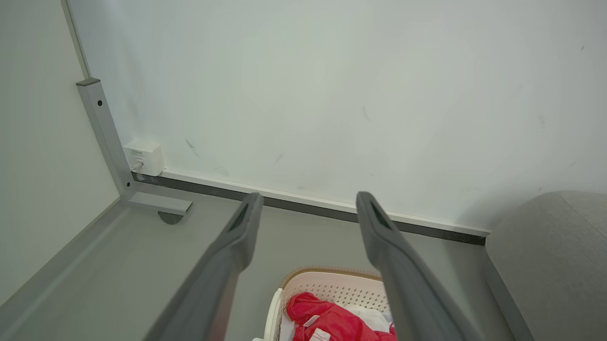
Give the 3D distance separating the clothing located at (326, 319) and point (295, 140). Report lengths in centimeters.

43.5

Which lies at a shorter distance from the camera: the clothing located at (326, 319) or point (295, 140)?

clothing located at (326, 319)

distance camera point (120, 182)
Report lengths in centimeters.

58.5

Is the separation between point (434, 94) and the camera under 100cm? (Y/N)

Y

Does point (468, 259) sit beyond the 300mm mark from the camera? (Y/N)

Y

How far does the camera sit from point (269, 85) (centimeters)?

56.3

